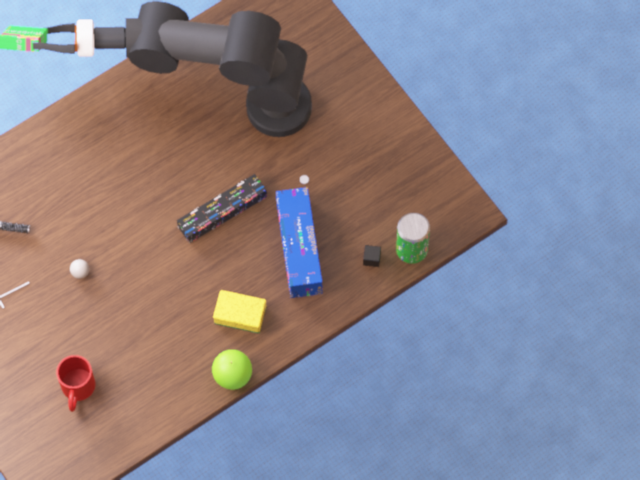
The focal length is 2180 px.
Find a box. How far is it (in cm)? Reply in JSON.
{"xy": [299, 242], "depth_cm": 449.5}
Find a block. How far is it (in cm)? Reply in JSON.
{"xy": [372, 256], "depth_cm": 451.9}
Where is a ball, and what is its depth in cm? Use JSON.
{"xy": [79, 269], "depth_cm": 450.8}
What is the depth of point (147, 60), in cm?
460.4
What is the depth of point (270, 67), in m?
4.427
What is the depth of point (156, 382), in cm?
445.0
